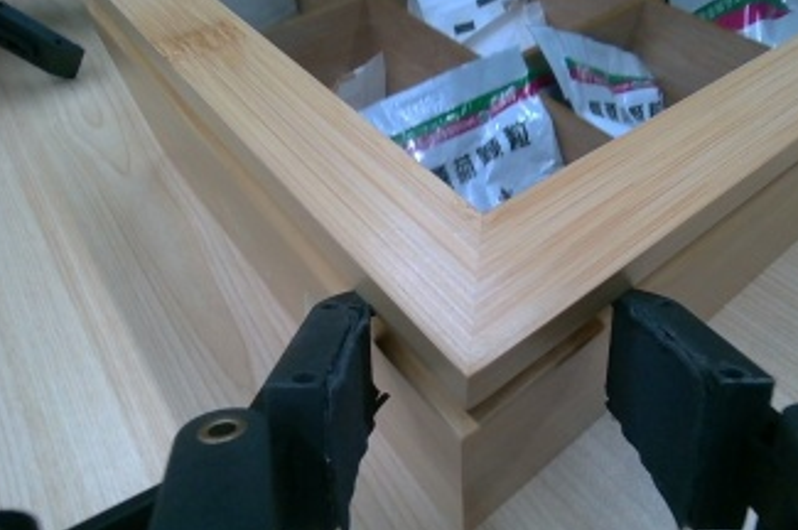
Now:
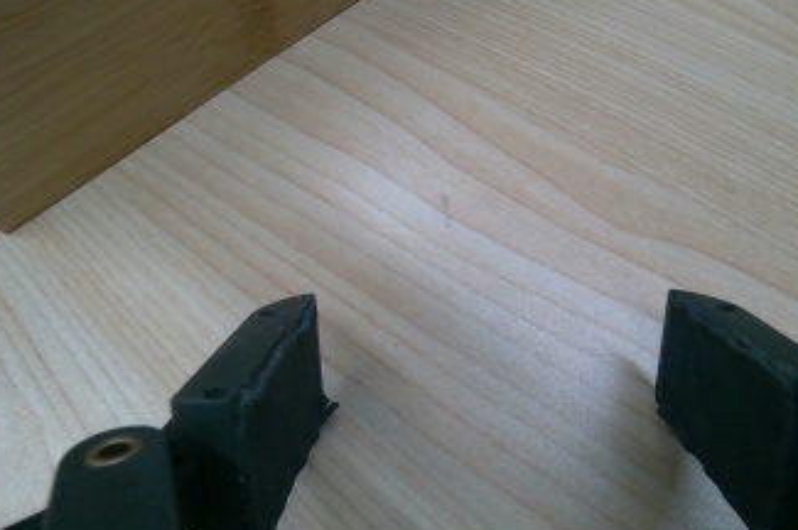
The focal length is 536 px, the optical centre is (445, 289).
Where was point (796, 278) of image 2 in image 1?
out of view
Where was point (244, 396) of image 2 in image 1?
on the gripper
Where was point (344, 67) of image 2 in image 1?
hidden
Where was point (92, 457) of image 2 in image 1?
on the gripper
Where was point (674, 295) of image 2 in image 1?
on the gripper
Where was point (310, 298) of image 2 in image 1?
on the gripper
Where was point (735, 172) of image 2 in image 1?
out of view
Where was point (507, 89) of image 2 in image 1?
out of view
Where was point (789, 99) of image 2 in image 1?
out of view
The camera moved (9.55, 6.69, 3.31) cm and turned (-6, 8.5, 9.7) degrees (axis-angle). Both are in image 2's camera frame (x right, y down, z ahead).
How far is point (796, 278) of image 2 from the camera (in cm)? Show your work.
Same point in image 1: out of view, so can't triangulate
Estimated depth ≈ 11.8 cm
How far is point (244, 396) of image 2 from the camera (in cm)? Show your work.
Same point in image 1: it moves with the camera, so can't triangulate
Estimated depth ≈ 6.1 cm
